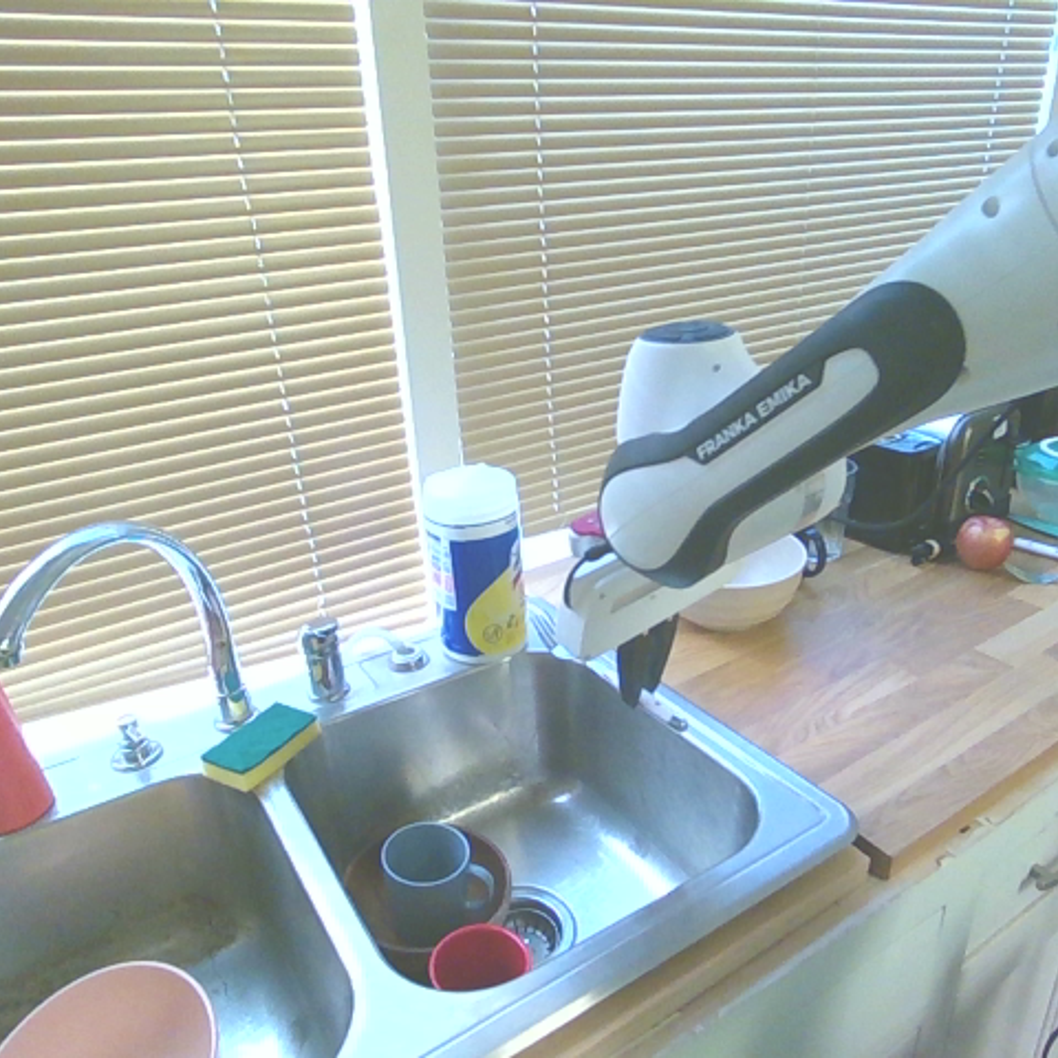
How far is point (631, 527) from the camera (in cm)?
54.1
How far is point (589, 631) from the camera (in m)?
0.687
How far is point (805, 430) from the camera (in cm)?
45.1
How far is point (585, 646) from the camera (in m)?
0.692
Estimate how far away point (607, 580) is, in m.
0.676
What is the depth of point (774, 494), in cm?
47.6
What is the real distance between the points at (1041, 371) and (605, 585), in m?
0.342
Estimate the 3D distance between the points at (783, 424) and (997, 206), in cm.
13.6
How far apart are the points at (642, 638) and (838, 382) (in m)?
0.366
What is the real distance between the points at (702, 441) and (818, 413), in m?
0.073
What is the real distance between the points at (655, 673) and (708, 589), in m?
0.092
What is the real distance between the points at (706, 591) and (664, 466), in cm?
28.2
